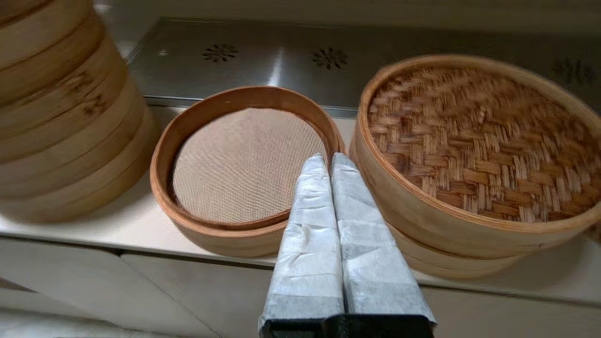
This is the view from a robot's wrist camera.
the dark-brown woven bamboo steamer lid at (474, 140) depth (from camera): 33 centimeters
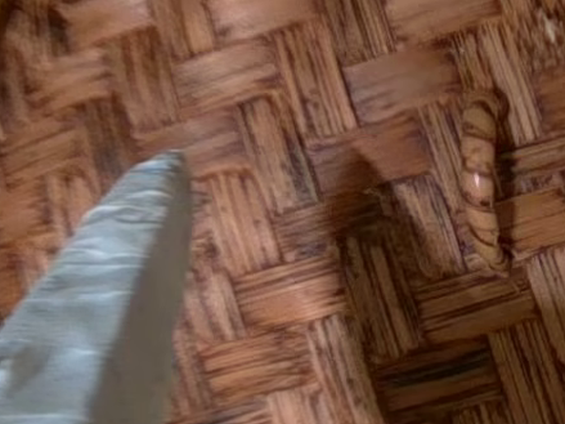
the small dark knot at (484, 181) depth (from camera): 17 centimeters
